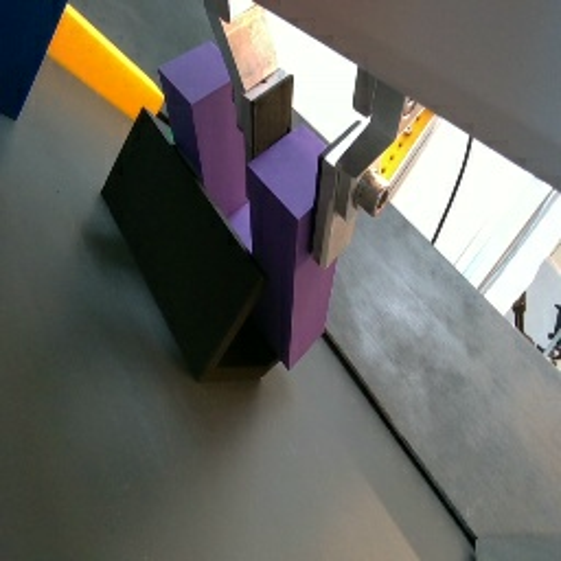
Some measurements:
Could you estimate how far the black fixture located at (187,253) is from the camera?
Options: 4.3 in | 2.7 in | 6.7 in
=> 6.7 in
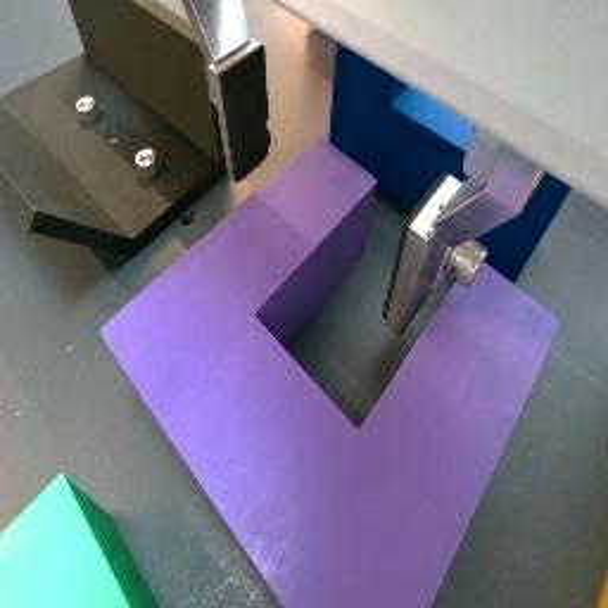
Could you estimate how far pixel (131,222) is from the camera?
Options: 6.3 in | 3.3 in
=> 6.3 in
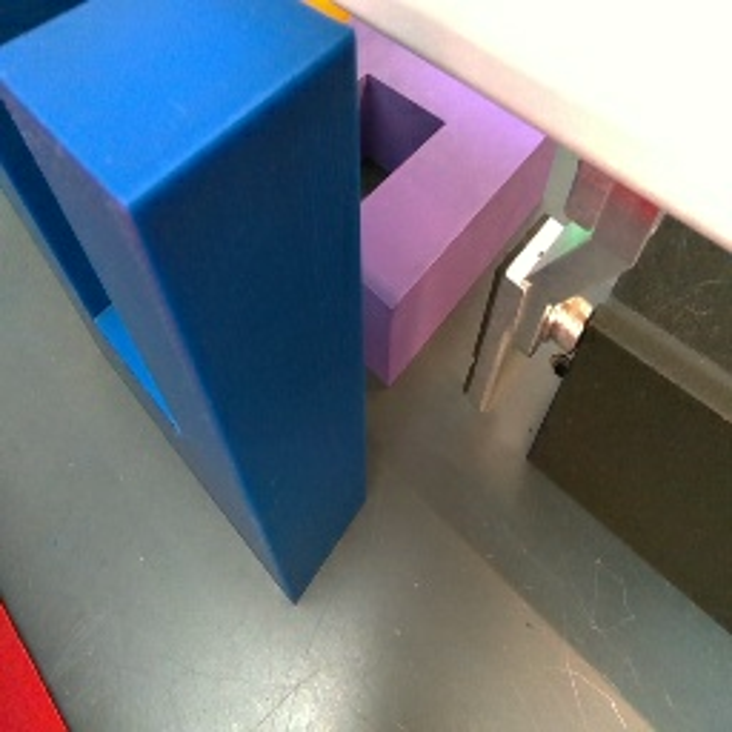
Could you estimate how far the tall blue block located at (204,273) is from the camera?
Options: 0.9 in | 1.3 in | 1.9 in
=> 1.9 in
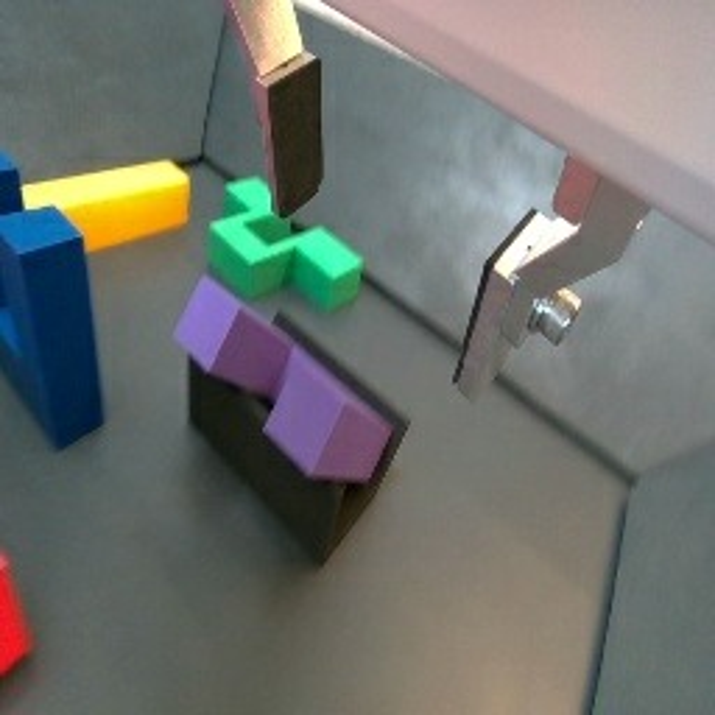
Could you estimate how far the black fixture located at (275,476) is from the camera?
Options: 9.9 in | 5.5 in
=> 9.9 in
